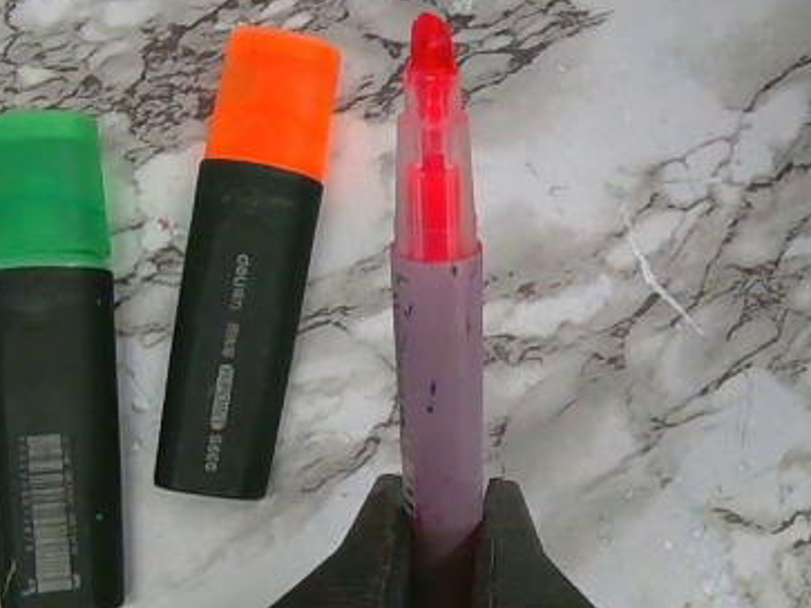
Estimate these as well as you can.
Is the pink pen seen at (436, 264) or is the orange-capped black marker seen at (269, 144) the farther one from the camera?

orange-capped black marker

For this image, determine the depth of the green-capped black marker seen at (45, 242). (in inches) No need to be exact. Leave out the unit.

7

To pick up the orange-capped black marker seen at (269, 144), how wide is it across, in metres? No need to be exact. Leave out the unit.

0.03

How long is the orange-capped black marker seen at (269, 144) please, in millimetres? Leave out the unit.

106

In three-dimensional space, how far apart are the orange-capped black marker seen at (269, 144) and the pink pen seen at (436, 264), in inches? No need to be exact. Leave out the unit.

4

